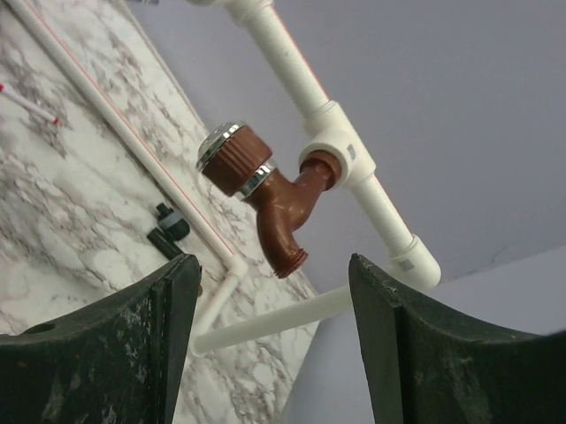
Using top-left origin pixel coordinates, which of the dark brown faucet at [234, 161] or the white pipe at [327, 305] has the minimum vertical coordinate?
The dark brown faucet
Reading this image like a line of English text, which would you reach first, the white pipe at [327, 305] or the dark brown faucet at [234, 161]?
The dark brown faucet
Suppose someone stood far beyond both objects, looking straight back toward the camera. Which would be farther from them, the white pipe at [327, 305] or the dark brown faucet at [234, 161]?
The dark brown faucet
